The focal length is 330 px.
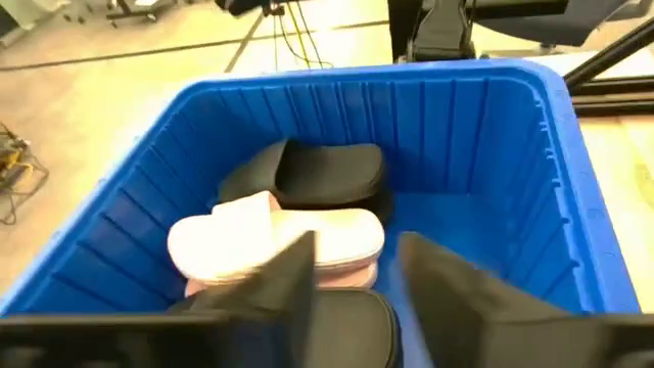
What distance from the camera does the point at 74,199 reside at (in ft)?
6.730

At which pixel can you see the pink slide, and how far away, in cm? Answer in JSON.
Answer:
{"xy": [270, 240], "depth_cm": 35.2}

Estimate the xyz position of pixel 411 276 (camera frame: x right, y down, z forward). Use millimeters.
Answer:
(23, 26, 95)

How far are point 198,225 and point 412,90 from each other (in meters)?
0.280

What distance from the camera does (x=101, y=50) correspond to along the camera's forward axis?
3.408 meters

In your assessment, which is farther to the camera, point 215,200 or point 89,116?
point 89,116

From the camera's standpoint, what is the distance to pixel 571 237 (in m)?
0.214

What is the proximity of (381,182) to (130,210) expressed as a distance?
27.1 cm

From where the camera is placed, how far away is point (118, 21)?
3.821 m

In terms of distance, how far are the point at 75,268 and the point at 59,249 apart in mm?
20

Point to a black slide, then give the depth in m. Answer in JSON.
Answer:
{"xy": [353, 325], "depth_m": 0.271}

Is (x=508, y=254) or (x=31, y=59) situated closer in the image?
(x=508, y=254)

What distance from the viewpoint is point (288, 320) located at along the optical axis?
2.62 inches

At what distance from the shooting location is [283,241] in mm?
357

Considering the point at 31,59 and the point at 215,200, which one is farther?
the point at 31,59

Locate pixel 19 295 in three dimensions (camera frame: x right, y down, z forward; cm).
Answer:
(-23.7, 8.3, 25.1)

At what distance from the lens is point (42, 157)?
94.93 inches

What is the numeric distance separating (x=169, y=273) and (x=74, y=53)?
4.327m

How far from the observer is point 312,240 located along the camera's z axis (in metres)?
0.098
